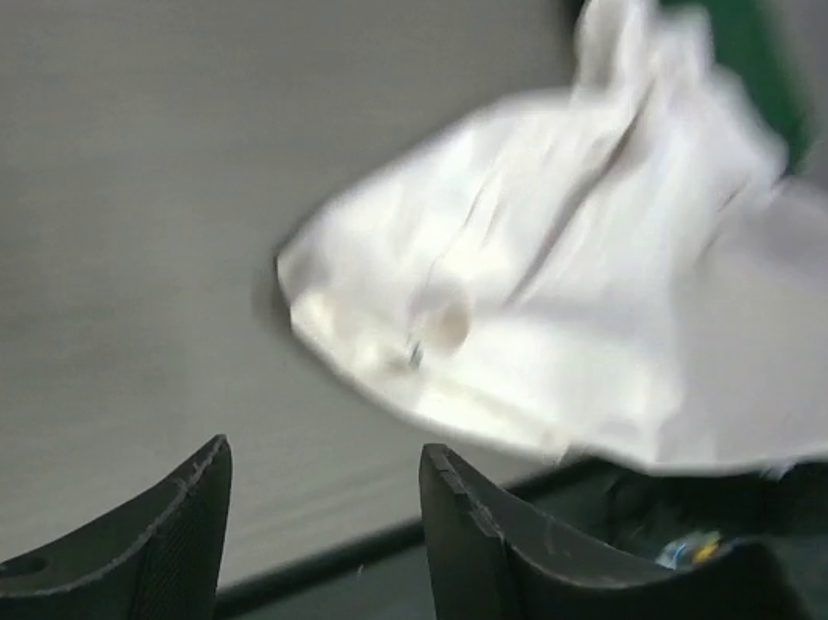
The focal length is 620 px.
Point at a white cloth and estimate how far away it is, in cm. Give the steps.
Pixel: (589, 272)
Edges: (460, 122), (726, 469)
Size in pixels = √((726 − 460)² + (469 − 122)²) = 437 px
Real size ≈ 29.8 cm
Distance from the camera = focal length × real size ÷ size in pixels = 620 × 29.8 ÷ 437 = 42.3 cm
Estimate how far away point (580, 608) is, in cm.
5.4
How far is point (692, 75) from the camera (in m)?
0.464
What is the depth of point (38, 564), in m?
0.075
